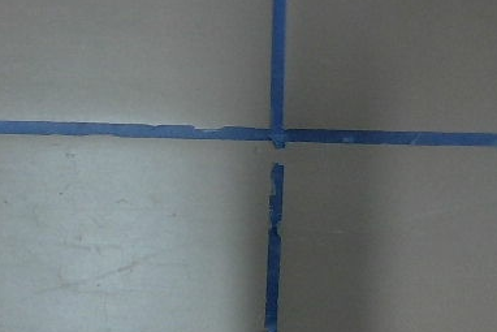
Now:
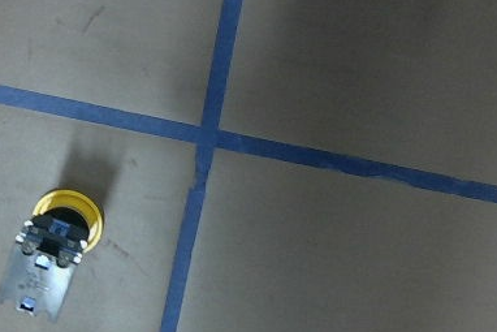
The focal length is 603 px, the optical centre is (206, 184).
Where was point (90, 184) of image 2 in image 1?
out of view
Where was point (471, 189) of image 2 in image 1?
[164, 132]
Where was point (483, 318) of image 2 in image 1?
[206, 233]
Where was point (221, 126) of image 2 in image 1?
out of view
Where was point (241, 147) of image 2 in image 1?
out of view
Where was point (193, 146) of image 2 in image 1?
out of view
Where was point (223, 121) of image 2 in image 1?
out of view
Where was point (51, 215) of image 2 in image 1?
out of view
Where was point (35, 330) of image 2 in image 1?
out of view
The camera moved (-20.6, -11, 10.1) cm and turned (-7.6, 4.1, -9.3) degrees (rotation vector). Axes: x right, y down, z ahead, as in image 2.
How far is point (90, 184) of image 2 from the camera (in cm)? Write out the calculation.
Match in image 1: out of view, so can't triangulate
Depth ≈ 34.1 cm
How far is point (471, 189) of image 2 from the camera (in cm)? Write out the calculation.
Match in image 1: (164, 132)
Lens distortion: small
Corrected for the turn = (164, 132) rotated by (7.6, -4.1, 9.3) degrees = (135, 40)
Parallax in x = 135 - 471 = -336 px
Pixels from centre = 135 - 206 = -71 px
Depth = (focal length · move right - pixels from centre · move ahead) / parallax = (603 · (-20.6) - (-71) · 10.1) / (-336) = (-12421.8 - (-717.1)) / (-336) = -11704.7 / (-336) = 34.8 cm
